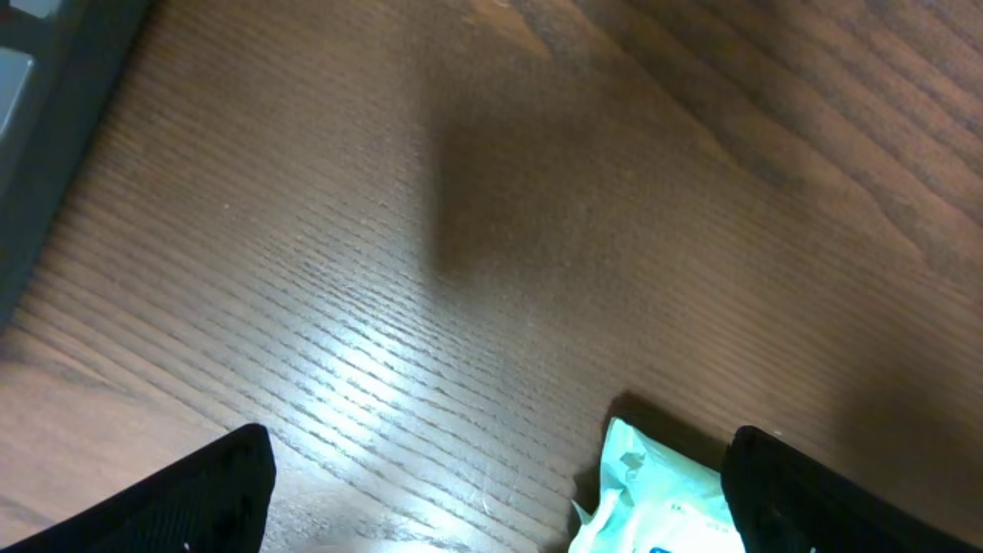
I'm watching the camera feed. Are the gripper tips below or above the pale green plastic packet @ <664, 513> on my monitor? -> above
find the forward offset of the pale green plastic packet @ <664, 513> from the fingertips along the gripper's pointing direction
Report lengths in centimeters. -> 5.5 centimeters
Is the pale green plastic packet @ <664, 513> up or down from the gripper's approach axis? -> down
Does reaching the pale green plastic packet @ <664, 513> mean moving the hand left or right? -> right
